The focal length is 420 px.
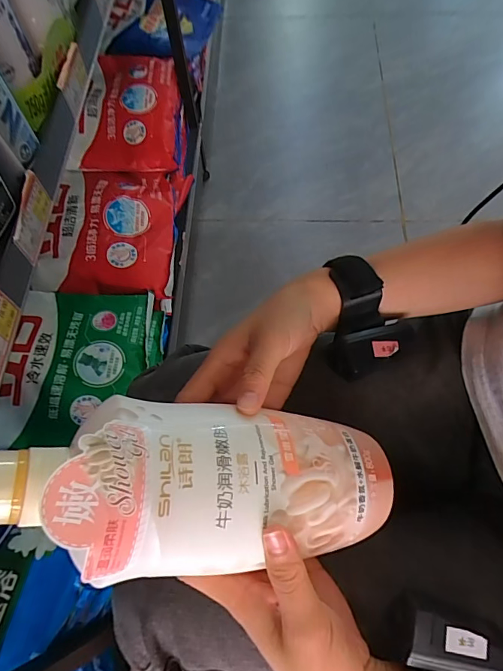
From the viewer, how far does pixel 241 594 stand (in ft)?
0.761

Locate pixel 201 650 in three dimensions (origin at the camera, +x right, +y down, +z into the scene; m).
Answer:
(-0.031, 0.195, 0.260)

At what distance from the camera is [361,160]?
3.462ft

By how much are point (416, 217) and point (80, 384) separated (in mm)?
809

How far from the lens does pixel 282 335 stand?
276mm

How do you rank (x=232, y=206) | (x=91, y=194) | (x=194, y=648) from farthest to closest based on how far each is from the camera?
1. (x=232, y=206)
2. (x=91, y=194)
3. (x=194, y=648)

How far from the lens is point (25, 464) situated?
0.194 meters

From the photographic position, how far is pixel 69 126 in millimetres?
454

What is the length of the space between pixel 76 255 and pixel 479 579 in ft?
2.169

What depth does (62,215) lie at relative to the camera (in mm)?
720

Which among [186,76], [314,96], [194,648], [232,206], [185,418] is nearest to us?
[185,418]

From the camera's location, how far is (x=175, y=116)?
2.661ft

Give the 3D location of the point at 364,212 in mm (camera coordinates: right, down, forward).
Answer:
(264, -289, 981)

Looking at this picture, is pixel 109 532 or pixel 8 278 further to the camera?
pixel 8 278

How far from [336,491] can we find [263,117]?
47.05 inches

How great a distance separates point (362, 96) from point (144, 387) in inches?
45.71

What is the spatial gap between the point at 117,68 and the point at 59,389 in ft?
2.140

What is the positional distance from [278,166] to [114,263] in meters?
0.583

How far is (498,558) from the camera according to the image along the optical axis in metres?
0.308

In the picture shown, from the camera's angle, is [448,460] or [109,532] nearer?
[109,532]

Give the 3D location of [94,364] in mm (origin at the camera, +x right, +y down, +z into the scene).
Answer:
(-223, 41, 593)

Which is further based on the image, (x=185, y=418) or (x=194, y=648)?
(x=194, y=648)

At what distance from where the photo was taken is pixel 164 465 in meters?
0.202
